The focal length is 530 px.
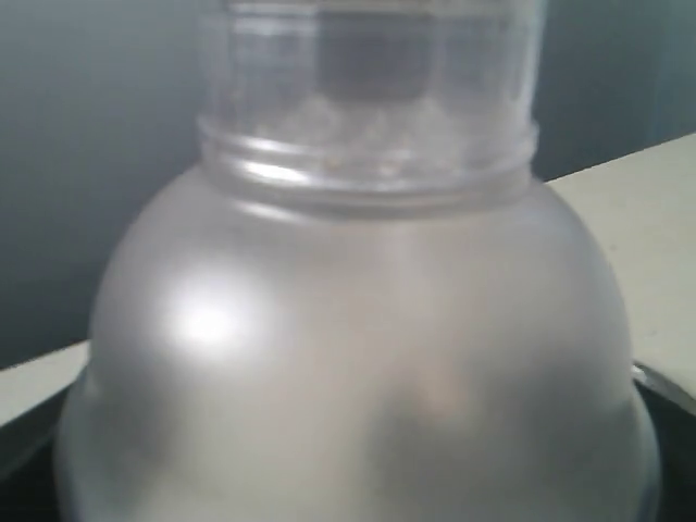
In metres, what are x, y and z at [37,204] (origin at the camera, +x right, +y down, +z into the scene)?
(-0.460, -0.047, 0.806)

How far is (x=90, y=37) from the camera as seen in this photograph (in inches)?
29.25

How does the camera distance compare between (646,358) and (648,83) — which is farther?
(648,83)

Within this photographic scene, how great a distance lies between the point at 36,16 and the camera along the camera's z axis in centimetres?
71.8

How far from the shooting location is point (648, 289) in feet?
1.778

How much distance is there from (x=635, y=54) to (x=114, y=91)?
0.979 meters

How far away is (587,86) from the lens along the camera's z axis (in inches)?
42.19

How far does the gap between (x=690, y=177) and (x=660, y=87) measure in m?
0.529

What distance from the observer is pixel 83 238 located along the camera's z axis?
2.765 feet

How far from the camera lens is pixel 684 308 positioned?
508mm

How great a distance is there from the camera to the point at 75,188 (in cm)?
81.2

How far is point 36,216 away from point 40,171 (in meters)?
0.072

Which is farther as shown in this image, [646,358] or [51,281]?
[51,281]

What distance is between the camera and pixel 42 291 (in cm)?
85.5

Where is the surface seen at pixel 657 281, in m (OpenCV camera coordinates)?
(0.317, 0.045, 0.551)

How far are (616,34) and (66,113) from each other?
98.4 cm

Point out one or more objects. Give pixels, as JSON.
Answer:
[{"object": "bottle", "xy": [359, 359]}]
